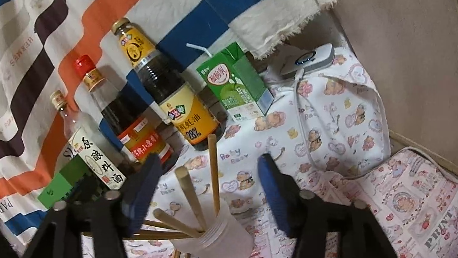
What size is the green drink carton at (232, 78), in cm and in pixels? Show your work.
Real span: about 10.7 cm
Opposite edges: (215, 54), (258, 117)
Span in pixels = sqrt((258 - 215)^2 + (117 - 54)^2) = 76 px
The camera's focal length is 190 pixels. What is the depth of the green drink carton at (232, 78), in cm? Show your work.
Depth = focal length * real span / span in pixels = 190 * 10.7 / 76 = 26.7 cm
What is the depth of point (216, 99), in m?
0.361
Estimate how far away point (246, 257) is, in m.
0.215
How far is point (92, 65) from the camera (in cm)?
29.2
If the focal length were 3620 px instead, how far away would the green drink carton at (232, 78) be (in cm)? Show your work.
Depth = focal length * real span / span in pixels = 3620 * 10.7 / 76 = 509.7 cm
